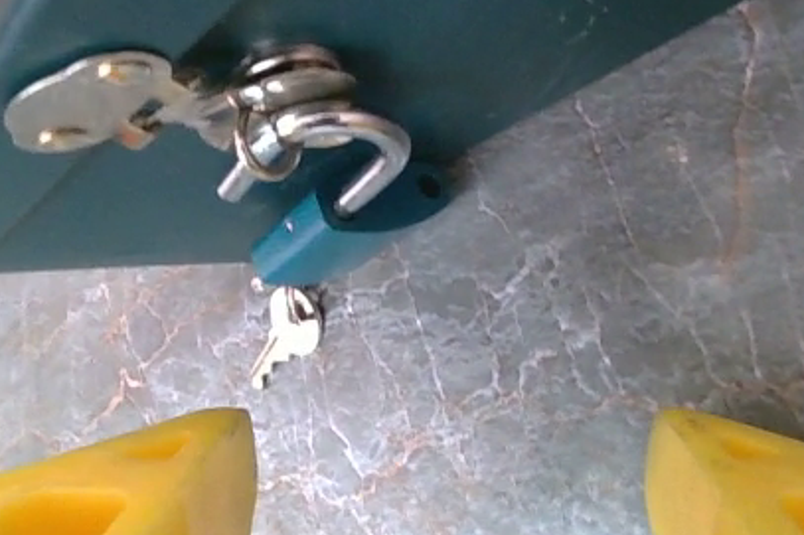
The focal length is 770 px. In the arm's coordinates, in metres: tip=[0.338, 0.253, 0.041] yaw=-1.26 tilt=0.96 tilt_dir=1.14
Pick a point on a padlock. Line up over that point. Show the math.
Padlock: at (340, 222)
Where the gripper would land: (574, 417)
Error right in the image: about -0.023 m
Error up in the image: about 0.027 m
Image right, in the arm's axes = (cos(yaw), sin(yaw)) = (cos(-1.26), sin(-1.26)) = (0.306, -0.952)
Image up, in the arm's axes = (-sin(yaw), cos(yaw)) = (0.952, 0.306)
Move = error right * image right + error up * image up = -0.023 * (0.306, -0.952) + 0.027 * (0.952, 0.306) = (0.019, 0.030) m
Goal = tip + move = (0.338, 0.253) + (0.019, 0.030) = (0.357, 0.283) m
Distance to move = sqrt(0.019^2 + 0.030^2) = 0.036 m
Lined up before the move (within 0.02 m)? 0.036 >= 0.02, so no
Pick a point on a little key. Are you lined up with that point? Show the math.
Little key: at (285, 330)
Where the gripper would land: (574, 417)
Error right in the image: about -0.072 m
Error up in the image: about 0.007 m
Image right, in the arm's axes = (cos(yaw), sin(yaw)) = (cos(-1.26), sin(-1.26)) = (0.306, -0.952)
Image up, in the arm's axes = (-sin(yaw), cos(yaw)) = (0.952, 0.306)
Move = error right * image right + error up * image up = -0.072 * (0.306, -0.952) + 0.007 * (0.952, 0.306) = (-0.015, 0.071) m
Goal = tip + move = (0.338, 0.253) + (-0.015, 0.071) = (0.323, 0.324) m
Distance to move = sqrt((-0.015)^2 + 0.071^2) = 0.073 m
Lined up (within 0.02 m)? 0.073 >= 0.02, so no
